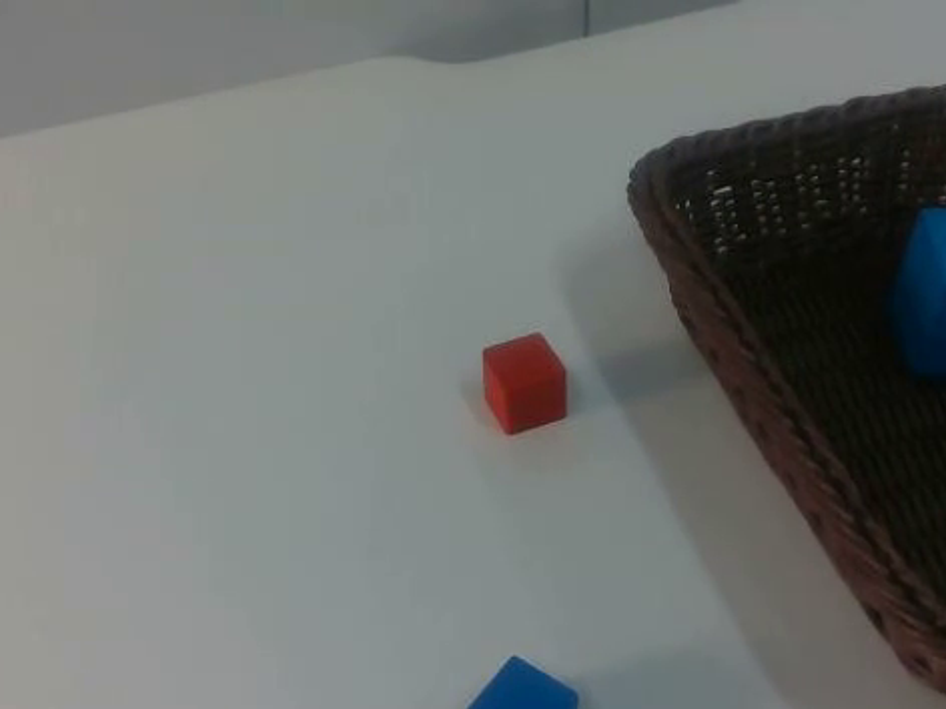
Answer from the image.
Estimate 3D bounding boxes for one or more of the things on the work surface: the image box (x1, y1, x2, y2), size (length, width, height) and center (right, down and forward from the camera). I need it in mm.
1. red cube: [483, 332, 567, 435]; [32, 27, 30]; [22, 15, 540] mm

